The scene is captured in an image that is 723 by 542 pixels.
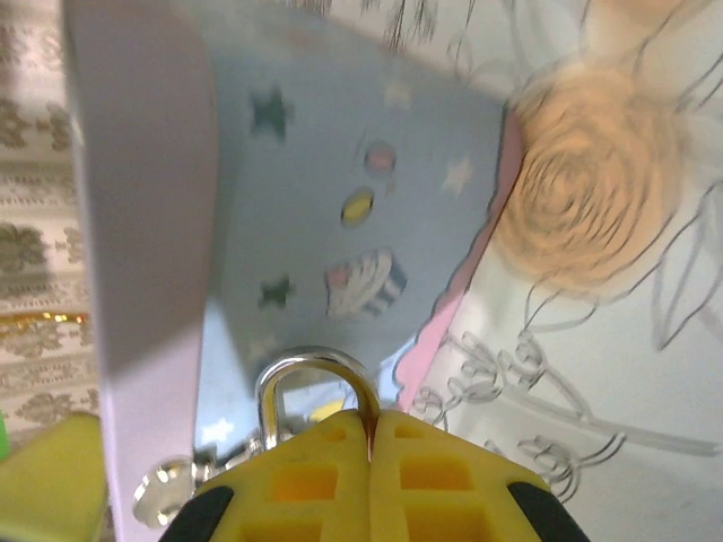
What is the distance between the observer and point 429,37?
106 millimetres

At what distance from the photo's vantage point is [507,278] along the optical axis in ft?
0.301

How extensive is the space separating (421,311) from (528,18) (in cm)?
6.1

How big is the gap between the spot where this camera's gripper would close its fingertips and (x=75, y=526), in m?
0.095

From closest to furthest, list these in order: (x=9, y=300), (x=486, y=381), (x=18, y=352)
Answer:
(x=486, y=381), (x=9, y=300), (x=18, y=352)

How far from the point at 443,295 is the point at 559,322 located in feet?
0.084

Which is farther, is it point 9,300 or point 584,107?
point 9,300

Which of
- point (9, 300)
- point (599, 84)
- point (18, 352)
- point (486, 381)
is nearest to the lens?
point (599, 84)

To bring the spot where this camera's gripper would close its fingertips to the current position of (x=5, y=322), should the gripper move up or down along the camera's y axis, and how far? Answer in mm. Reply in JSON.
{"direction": "down", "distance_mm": 26}

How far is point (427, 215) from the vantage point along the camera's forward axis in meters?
0.082

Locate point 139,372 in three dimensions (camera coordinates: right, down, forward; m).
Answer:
(-0.034, 0.016, 0.067)

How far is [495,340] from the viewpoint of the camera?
9.6 cm

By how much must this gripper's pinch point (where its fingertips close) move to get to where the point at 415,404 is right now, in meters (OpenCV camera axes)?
(0.013, 0.002, 0.030)

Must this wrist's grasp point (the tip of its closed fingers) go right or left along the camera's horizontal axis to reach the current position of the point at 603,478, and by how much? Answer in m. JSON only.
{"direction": "right", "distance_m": 0.041}

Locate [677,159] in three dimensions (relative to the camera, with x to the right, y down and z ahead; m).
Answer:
(0.045, -0.016, 0.063)

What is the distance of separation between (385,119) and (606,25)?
3.9 centimetres

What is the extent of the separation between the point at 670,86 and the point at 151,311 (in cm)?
8.1

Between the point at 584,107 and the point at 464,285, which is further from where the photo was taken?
the point at 464,285

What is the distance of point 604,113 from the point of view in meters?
0.071

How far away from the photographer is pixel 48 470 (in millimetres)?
127

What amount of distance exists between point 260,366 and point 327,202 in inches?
1.37

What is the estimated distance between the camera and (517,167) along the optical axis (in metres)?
0.087

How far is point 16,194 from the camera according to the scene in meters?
0.452

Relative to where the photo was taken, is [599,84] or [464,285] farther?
[464,285]

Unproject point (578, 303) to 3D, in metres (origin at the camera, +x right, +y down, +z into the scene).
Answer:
(0.038, 0.006, 0.078)

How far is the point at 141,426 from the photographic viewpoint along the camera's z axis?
0.074m

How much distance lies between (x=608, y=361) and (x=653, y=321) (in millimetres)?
11
